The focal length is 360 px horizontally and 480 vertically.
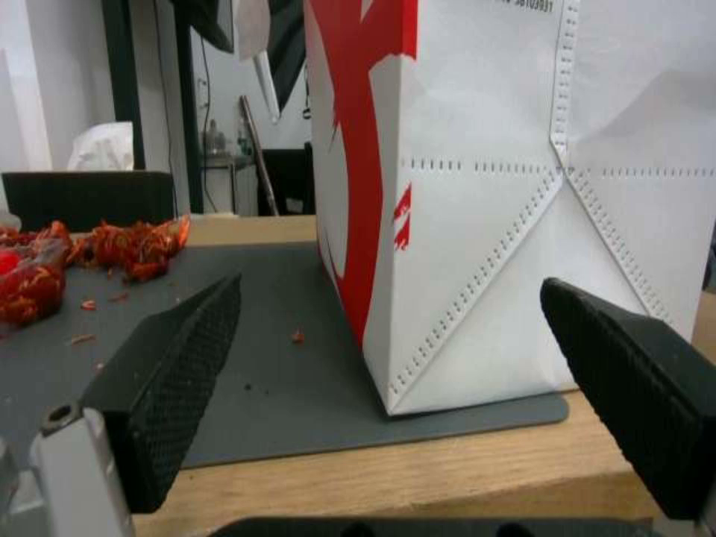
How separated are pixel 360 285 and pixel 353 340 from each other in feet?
0.203

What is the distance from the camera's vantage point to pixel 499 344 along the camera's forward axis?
193 mm

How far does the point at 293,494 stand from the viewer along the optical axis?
0.490 ft

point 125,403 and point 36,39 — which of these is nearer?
point 125,403

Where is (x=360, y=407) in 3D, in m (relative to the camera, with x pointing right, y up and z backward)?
(0.000, -0.056, -0.199)

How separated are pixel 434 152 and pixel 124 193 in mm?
650

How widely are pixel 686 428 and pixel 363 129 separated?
6.29 inches

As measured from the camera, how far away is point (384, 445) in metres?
0.175

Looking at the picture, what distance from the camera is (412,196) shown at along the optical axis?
165 mm

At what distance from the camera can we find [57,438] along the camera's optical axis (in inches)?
2.63

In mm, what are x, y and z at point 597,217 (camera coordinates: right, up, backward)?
(127, 21, -194)

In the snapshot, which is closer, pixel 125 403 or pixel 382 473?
pixel 125 403

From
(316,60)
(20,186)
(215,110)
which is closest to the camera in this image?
(316,60)

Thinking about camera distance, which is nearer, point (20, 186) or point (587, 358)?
point (587, 358)

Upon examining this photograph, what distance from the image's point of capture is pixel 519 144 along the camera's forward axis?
0.175 meters

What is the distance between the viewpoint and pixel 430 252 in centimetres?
17.3

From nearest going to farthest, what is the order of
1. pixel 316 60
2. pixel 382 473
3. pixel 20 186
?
pixel 382 473
pixel 316 60
pixel 20 186

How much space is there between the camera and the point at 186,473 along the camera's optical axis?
15.7 centimetres

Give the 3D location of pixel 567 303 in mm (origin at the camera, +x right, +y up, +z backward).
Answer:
(62, -8, -109)

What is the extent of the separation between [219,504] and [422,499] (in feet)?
0.266

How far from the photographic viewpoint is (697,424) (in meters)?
0.071

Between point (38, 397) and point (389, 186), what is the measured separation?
22.5cm

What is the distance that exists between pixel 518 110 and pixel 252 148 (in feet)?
8.579
